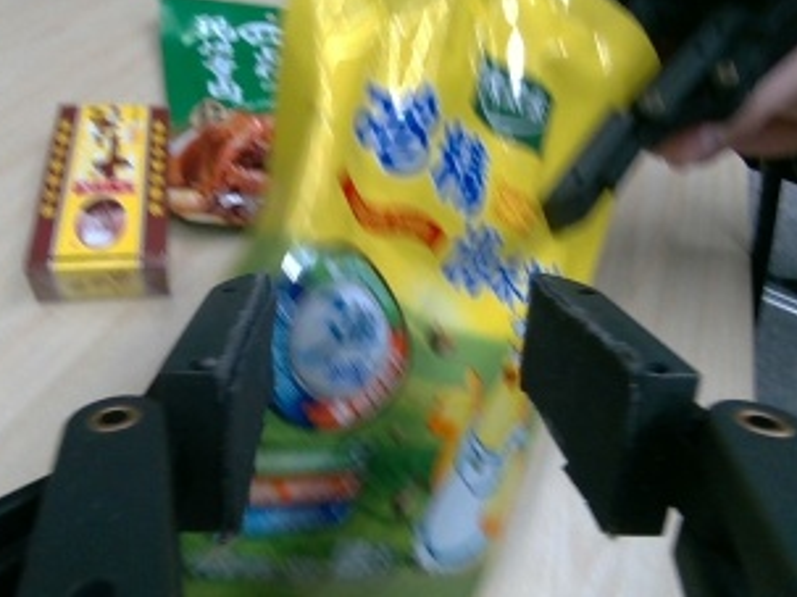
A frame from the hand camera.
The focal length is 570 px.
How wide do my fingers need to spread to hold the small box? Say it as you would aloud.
Six centimetres
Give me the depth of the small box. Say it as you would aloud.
Twenty-five centimetres
